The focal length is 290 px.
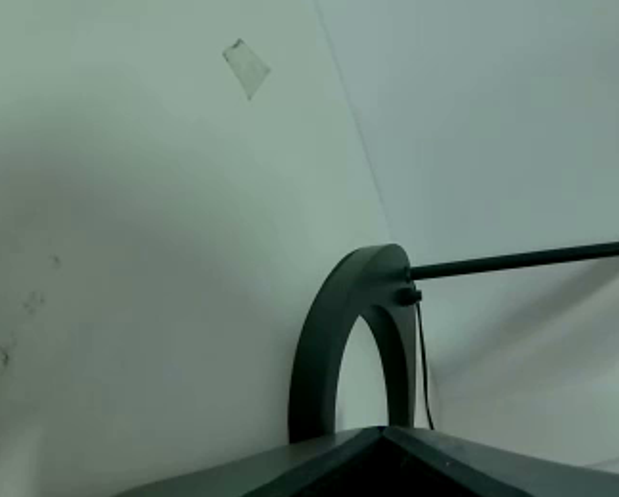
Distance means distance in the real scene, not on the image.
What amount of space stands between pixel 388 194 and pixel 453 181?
0.197 ft

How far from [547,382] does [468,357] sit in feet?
0.507

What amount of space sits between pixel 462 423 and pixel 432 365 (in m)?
0.124

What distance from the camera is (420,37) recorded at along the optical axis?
186 mm

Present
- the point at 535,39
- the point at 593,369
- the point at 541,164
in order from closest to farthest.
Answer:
the point at 535,39, the point at 541,164, the point at 593,369

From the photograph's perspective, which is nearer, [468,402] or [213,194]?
[213,194]

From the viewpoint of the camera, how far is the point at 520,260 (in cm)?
16.0

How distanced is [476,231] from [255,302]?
240 millimetres

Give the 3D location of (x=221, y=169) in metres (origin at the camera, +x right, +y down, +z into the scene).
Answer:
(-0.027, -0.024, 0.089)

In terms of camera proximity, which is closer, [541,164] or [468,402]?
[541,164]

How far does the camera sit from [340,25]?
0.199 m

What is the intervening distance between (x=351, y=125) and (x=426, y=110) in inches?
2.41

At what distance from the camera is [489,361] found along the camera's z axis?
1.073ft

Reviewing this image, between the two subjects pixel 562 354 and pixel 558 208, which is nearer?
pixel 558 208

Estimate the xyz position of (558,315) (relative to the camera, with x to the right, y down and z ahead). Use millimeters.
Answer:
(297, 75, 262)

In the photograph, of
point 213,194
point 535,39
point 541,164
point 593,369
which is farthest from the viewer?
point 593,369

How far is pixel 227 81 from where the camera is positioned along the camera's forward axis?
0.323 ft

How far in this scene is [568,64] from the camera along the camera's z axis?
15.4 cm

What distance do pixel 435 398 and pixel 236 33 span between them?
0.474 meters

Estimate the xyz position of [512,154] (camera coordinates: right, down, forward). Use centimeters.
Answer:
(16.7, -8.6, 20.6)

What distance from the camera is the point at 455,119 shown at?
20.9cm

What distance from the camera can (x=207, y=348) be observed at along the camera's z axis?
0.229 ft

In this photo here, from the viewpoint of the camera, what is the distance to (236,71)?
0.104m
